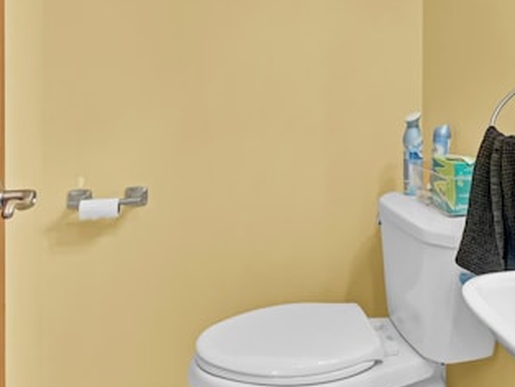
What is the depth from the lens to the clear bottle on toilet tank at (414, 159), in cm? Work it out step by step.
Opposite edges: (413, 112), (412, 196)
Physical size across the view: about 23.9 cm
Size in the image = sqrt((413 - 412)^2 + (196 - 112)^2) = 84 px
Focal length: about 590 px
Depth = focal length * physical size / size in the image = 590 * 23.9 / 84 = 167.9 cm
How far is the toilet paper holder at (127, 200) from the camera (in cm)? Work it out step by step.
Opposite edges: (66, 200), (148, 195)
Physical size across the view: about 23.0 cm
Size in the image = sqrt((148 - 66)^2 + (200 - 195)^2) = 82 px
Depth = focal length * physical size / size in the image = 590 * 23.0 / 82 = 165.5 cm
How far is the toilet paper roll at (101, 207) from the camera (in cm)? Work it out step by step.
Opposite edges: (77, 210), (120, 208)
Physical size across the view: about 11.6 cm
Size in the image = sqrt((120 - 77)^2 + (210 - 208)^2) = 43 px
Depth = focal length * physical size / size in the image = 590 * 11.6 / 43 = 159.2 cm
